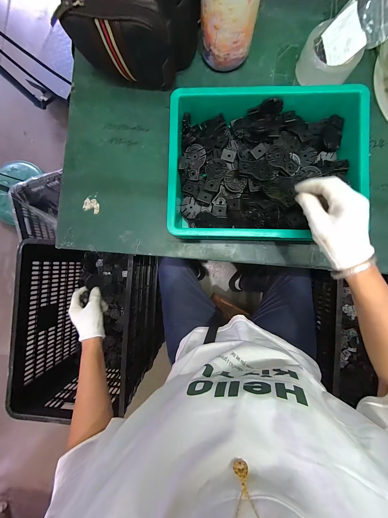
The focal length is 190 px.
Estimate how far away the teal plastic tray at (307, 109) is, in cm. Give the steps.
Opposite edges: (168, 162), (369, 162)
Physical size ≈ 39.8 cm
Size in pixels = 369 - 168 = 201 px
Distance from the camera = focal length × physical size / size in pixels = 190 × 39.8 / 201 = 37.6 cm
